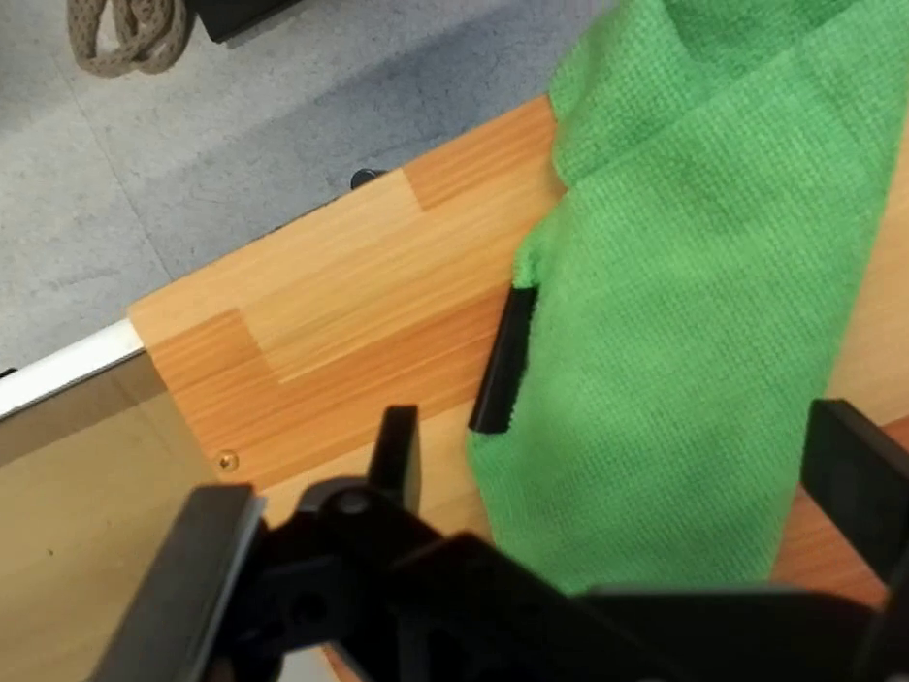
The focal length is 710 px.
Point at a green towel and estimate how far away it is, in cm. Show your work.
Location: (690, 329)
Edge pixels: (523, 241), (849, 319)
Span in the image = sqrt((849 - 523)^2 + (319 - 241)^2) = 335 px
Actual span: about 10.0 cm
Distance = focal length * actual span / span in the image = 710 * 10.0 / 335 = 21.2 cm
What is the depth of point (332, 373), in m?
0.242
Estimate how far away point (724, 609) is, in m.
0.090
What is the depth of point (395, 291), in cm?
23.4
